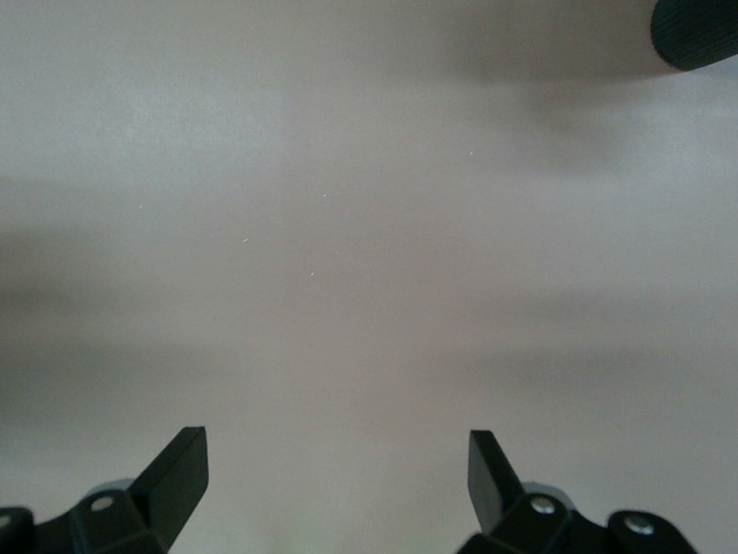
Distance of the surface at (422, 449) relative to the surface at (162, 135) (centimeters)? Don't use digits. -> Fifty centimetres
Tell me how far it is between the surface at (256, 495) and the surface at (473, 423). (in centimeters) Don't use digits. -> Thirty-one centimetres
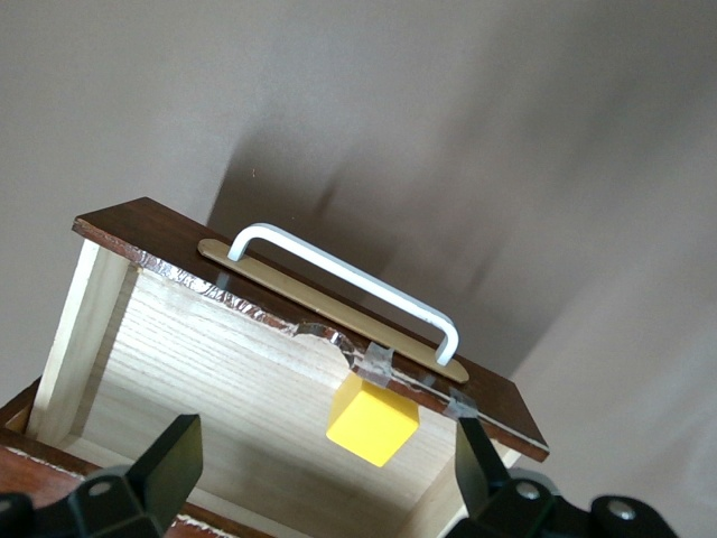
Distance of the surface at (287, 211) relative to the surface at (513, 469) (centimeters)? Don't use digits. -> Forty centimetres
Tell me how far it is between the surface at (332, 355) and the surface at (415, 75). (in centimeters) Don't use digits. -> Twenty-four centimetres
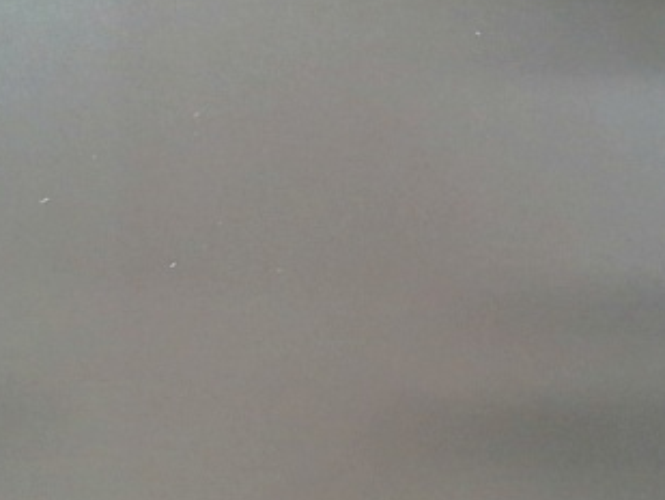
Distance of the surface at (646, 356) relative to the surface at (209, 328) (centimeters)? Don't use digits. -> Twenty-eight centimetres
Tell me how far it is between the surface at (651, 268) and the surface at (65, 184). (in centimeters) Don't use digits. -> Thirty-seven centimetres
